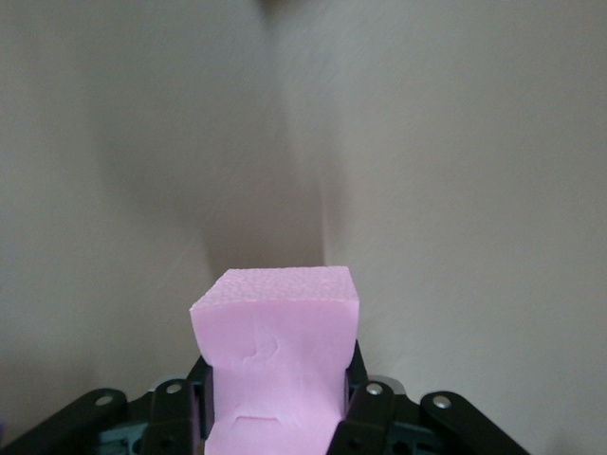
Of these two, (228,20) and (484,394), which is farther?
(484,394)

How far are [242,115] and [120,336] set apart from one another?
0.160m

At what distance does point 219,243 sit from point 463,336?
0.167 m

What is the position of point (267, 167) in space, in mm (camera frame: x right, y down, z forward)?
(-23, -39, 222)

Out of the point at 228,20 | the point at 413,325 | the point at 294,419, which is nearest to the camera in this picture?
the point at 294,419

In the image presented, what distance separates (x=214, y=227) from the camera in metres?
0.226

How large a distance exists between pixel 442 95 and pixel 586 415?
0.233 meters

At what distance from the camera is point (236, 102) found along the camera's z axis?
0.710ft

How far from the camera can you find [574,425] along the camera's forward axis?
0.808 feet

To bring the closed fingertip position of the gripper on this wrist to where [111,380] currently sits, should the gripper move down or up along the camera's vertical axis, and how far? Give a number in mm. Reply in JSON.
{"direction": "down", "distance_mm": 35}

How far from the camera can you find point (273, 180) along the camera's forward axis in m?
0.223

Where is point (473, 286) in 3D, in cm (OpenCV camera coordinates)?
(10.7, 3.5, 23.3)

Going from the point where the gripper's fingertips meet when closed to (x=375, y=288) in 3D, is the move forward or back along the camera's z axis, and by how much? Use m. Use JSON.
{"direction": "forward", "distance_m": 0.068}

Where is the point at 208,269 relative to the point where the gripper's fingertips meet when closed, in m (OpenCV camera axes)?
(-0.051, -0.038, 0.065)

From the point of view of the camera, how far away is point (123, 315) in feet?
0.762

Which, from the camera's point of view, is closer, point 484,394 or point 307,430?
point 307,430

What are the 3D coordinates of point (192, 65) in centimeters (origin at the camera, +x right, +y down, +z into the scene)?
(-6.7, -9.7, 21.3)

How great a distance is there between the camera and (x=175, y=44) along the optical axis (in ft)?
0.695

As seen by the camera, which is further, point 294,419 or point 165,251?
point 165,251

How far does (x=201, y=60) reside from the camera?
21.3 cm

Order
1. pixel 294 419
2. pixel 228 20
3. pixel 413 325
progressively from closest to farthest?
pixel 294 419
pixel 228 20
pixel 413 325

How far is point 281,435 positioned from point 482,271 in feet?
0.535

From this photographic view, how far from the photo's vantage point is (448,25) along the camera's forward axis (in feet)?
0.698

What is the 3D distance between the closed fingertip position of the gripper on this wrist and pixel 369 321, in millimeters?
87

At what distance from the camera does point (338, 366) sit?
130mm

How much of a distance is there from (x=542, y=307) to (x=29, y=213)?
32.8 centimetres

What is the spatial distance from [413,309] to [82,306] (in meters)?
0.210
